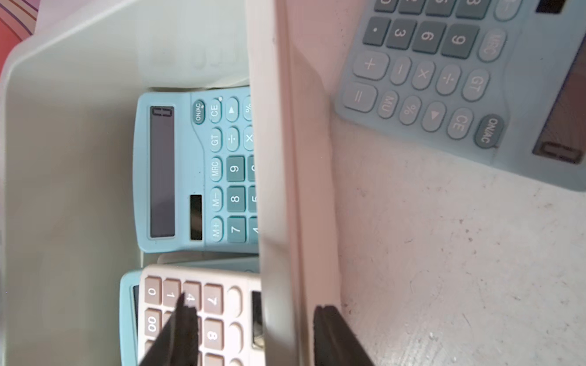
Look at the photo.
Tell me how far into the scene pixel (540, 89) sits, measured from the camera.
167 mm.
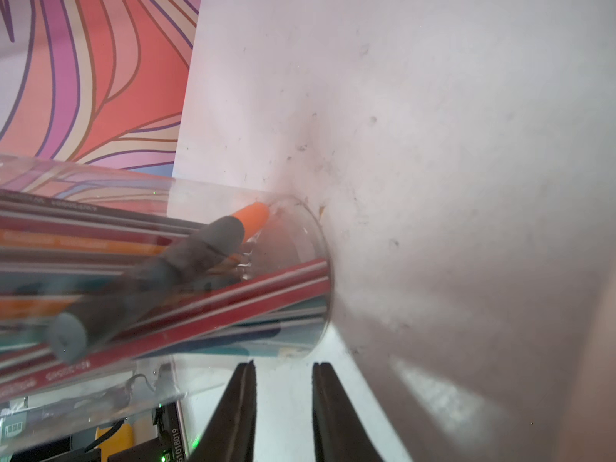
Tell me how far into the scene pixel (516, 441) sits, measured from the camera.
68 mm.
